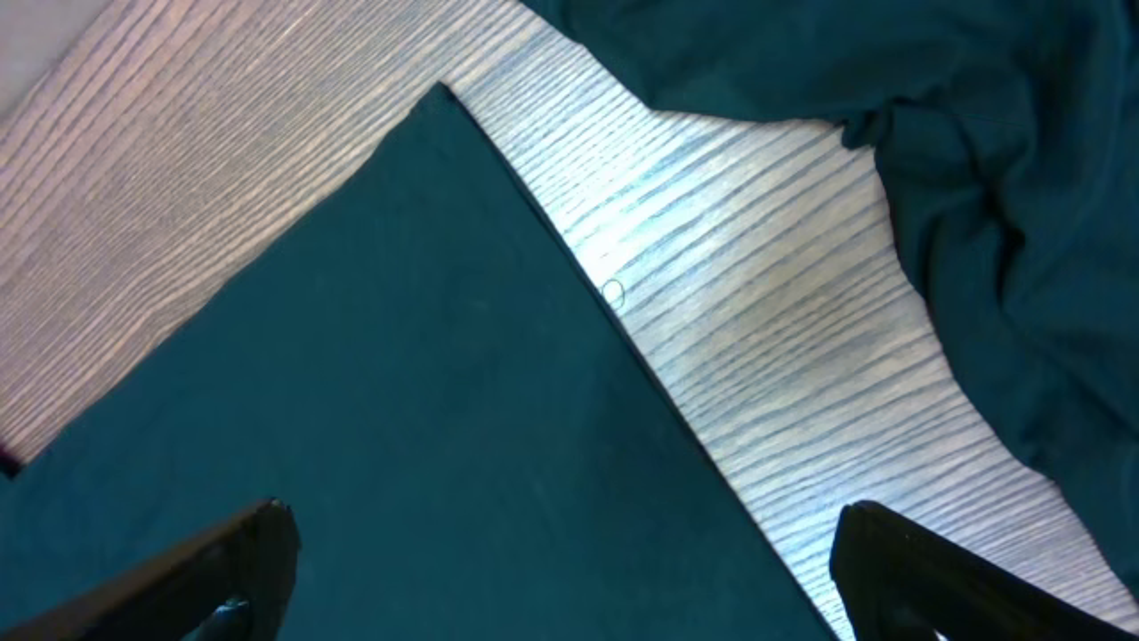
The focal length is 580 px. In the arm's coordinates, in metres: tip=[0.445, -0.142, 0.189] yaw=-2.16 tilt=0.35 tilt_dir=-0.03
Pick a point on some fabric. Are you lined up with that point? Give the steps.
Fabric: pixel (983, 86)
Where the gripper would land: (641, 339)
Error right in the image ≈ 0.129 m
Error up in the image ≈ 0.107 m
Image right, in the arm's axes = (cos(yaw), sin(yaw)) = (cos(-2.16), sin(-2.16)) = (-0.556, -0.831)
Image up, in the arm's axes = (-sin(yaw), cos(yaw)) = (0.831, -0.556)
Move = error right × image right + error up × image up = 0.129 × (-0.556, -0.831) + 0.107 × (0.831, -0.556) = (0.017, -0.167) m
Goal = tip + move = (0.445, -0.142) + (0.017, -0.167) = (0.462, -0.309) m
Length of the move = √(0.017² + (-0.167)²) = 0.168 m
Lined up (within 0.02 m)? 0.168 ≥ 0.02, so no
